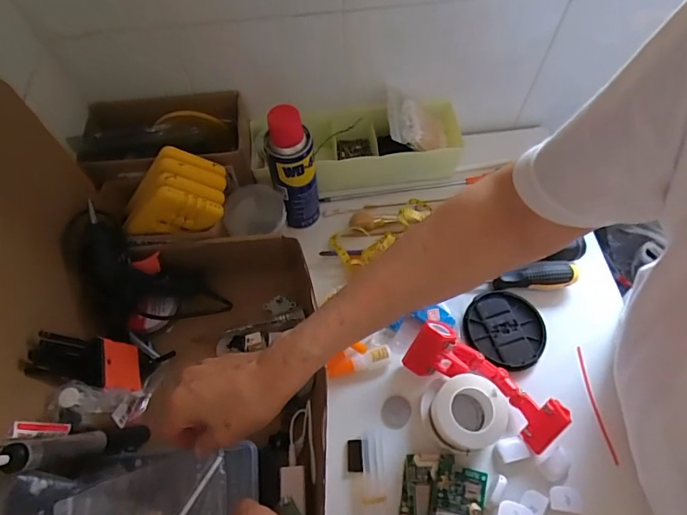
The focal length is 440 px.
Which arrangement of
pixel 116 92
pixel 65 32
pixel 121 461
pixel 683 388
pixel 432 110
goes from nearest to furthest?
pixel 683 388 → pixel 121 461 → pixel 65 32 → pixel 116 92 → pixel 432 110

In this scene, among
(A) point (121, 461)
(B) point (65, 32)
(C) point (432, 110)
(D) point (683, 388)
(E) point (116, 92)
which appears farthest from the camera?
(C) point (432, 110)

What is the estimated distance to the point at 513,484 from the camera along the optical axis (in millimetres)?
426

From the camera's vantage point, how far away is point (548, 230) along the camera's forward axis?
31.8 cm

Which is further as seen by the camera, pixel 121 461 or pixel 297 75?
pixel 297 75

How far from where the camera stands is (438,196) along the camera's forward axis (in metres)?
0.580

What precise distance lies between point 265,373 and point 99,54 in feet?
1.306

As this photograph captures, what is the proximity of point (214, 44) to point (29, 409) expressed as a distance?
0.433m

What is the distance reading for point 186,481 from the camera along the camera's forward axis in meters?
0.403

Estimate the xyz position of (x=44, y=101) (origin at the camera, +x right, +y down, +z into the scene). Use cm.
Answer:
(-34.5, -18.0, 50.4)

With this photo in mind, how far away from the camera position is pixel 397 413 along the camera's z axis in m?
0.460

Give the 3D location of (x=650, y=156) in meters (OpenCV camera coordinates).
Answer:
(0.162, -0.053, 0.230)

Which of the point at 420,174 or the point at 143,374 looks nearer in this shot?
the point at 143,374

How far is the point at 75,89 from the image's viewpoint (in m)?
0.502

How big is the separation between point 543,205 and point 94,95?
504 millimetres

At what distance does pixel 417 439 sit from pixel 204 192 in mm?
334

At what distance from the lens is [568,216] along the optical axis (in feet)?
0.934

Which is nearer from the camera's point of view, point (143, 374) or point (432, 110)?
point (143, 374)

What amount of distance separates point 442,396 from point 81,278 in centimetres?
37.4

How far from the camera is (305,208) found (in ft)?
1.742

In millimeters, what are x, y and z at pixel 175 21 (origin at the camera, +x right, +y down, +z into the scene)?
(-173, -243, 451)

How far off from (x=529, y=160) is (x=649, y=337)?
6.08 inches

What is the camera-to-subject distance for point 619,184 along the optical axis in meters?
0.252
